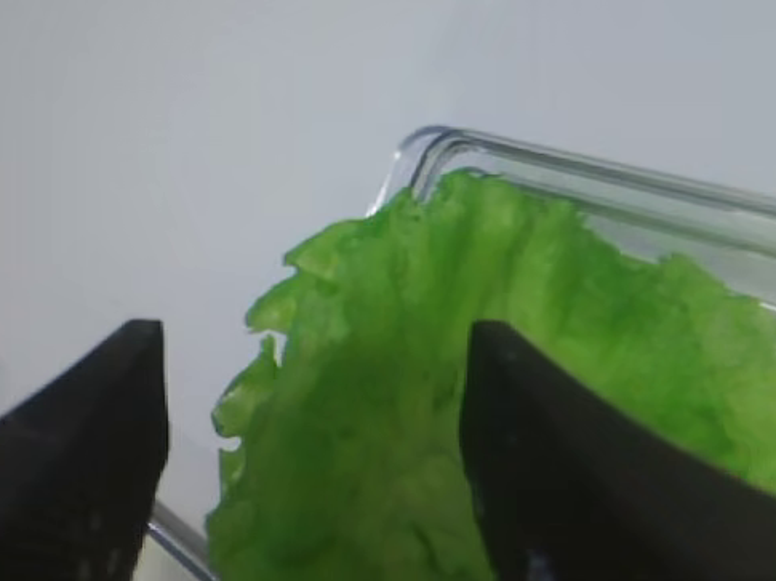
What's the left-right and up-down distance between where the gripper is pointing and the lettuce? I need it in inches.
right: 0.2 inches, down: 1.7 inches
